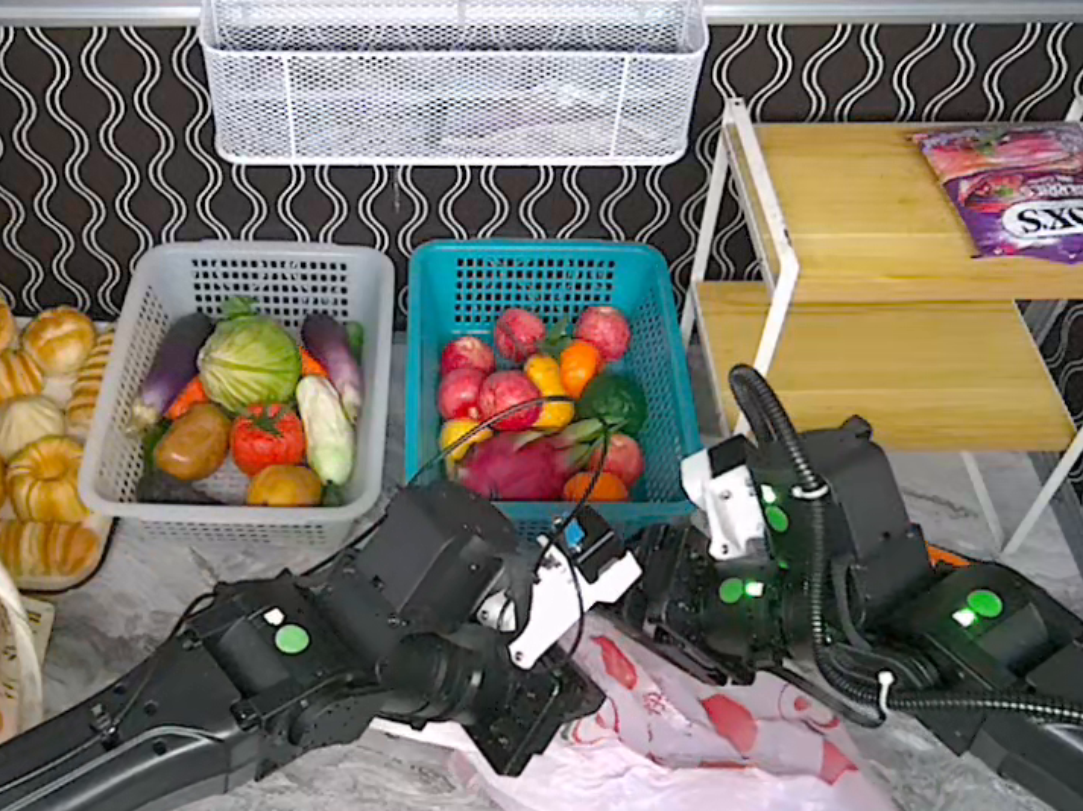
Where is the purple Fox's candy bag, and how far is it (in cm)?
(1030, 190), 82.0 cm
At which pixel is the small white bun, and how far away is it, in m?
(14, 422), 1.097 m
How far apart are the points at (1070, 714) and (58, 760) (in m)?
0.425
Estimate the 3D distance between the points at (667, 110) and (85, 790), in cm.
68.8
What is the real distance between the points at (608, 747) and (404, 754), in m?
0.271
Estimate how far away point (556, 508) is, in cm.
103.1
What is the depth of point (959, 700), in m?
0.518
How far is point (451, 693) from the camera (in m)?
0.607
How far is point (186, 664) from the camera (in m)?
0.512
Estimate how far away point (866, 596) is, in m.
0.568
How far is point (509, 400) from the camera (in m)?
1.067
